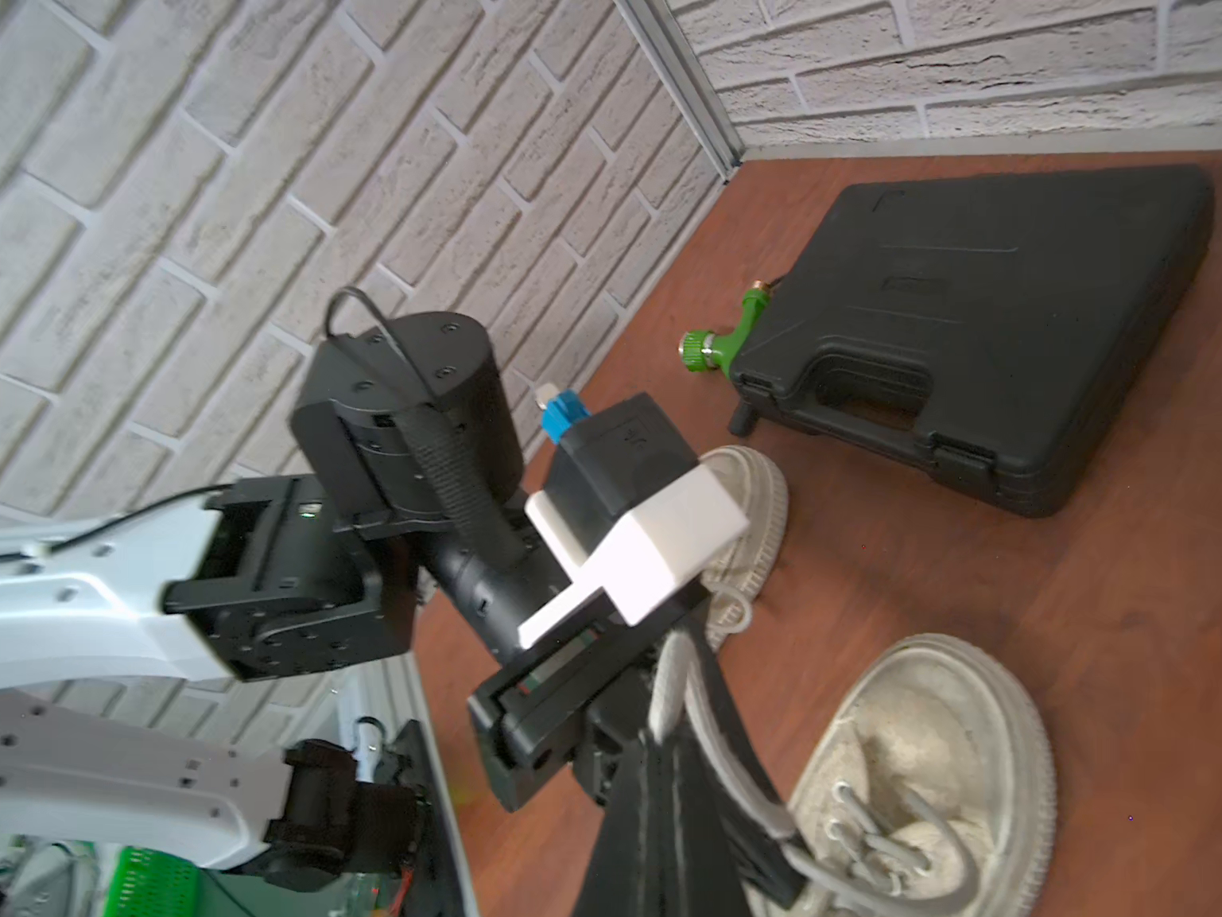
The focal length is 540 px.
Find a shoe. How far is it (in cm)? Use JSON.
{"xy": [934, 747], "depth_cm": 24.8}
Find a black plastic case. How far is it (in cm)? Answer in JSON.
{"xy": [960, 326], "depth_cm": 31.5}
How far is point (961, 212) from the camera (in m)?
0.350
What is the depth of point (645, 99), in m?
0.680
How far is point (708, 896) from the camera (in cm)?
6.2
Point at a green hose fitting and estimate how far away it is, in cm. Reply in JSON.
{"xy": [706, 349], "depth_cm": 51.6}
